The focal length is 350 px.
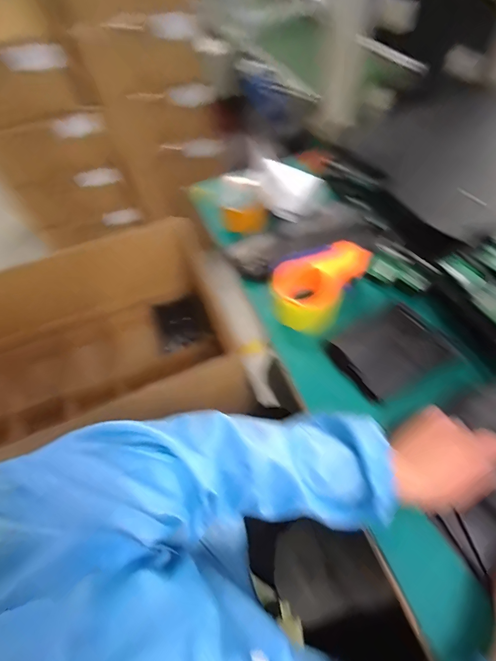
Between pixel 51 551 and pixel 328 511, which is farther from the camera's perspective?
pixel 328 511

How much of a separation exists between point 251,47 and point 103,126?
62.7cm

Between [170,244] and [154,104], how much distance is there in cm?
76.6

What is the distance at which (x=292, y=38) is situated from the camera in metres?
1.30

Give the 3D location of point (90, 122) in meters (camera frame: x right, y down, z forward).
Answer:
(-0.531, -0.705, 1.177)

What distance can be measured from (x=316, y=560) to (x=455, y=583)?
0.62m

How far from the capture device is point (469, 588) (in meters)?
0.36

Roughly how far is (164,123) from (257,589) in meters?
1.53

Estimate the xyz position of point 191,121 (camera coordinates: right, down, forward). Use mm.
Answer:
(-237, -877, 1461)

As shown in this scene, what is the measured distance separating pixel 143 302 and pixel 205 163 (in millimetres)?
847

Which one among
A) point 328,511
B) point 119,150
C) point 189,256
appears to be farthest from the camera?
point 119,150

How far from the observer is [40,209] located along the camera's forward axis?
4.646ft

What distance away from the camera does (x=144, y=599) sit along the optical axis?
0.26 meters

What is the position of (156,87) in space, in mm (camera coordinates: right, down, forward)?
(-324, -865, 1238)

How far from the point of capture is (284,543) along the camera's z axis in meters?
0.95

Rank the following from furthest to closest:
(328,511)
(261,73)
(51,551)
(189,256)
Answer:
(261,73) > (189,256) > (328,511) > (51,551)

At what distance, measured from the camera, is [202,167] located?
1.49 metres

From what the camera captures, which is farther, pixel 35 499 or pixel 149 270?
pixel 149 270

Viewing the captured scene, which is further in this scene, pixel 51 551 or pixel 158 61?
pixel 158 61

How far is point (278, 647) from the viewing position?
1.154 feet

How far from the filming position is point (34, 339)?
2.875 feet

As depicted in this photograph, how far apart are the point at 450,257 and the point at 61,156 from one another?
1.30 metres

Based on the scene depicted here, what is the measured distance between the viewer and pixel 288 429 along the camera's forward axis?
16.59 inches
